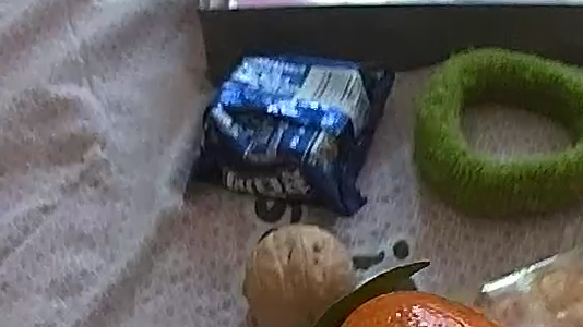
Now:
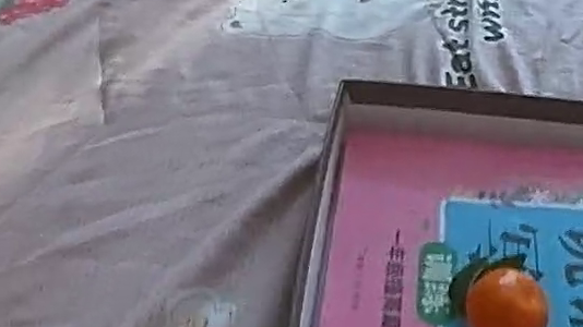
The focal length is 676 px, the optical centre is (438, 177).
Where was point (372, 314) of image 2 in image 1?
out of view
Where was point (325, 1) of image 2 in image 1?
out of view
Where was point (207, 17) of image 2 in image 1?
out of view
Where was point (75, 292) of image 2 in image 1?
out of view
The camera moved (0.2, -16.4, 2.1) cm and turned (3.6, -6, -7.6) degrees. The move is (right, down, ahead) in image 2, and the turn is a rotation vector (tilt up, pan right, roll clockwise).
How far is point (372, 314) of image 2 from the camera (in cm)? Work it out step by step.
Match in image 1: out of view, so can't triangulate
Depth ≈ 32.0 cm
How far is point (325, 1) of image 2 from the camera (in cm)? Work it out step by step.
Match in image 1: out of view, so can't triangulate
Depth ≈ 49.0 cm
